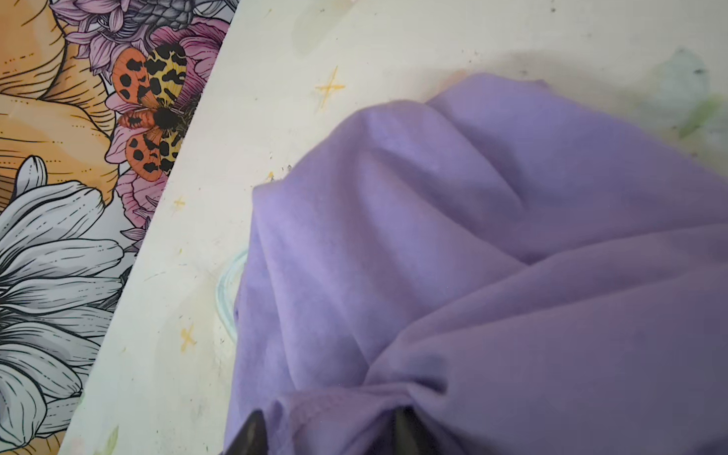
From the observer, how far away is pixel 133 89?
1.173 ft

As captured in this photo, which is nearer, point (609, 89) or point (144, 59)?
point (609, 89)

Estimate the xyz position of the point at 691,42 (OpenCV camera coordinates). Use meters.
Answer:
(0.121, -0.065, 0.142)

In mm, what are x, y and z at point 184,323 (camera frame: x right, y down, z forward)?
(-154, 77, 268)

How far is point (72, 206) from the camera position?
1.103 ft

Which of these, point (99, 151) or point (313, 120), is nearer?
point (313, 120)

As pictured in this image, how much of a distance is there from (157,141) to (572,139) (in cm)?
42.7

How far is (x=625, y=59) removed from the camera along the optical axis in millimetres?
152

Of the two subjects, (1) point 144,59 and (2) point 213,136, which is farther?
(1) point 144,59

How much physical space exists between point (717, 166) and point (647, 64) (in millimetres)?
46

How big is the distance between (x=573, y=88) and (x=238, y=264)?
0.741ft

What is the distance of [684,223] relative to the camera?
4.21 inches

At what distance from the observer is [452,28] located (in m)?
0.203

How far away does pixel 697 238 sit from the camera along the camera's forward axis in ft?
0.338

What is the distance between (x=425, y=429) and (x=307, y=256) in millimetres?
64

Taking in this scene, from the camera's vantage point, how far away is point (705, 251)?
10.2 cm

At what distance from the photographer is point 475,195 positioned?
0.130 m

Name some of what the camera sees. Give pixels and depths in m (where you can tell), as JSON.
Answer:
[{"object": "cloth", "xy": [533, 257]}, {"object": "table", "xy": [327, 51], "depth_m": 0.261}]
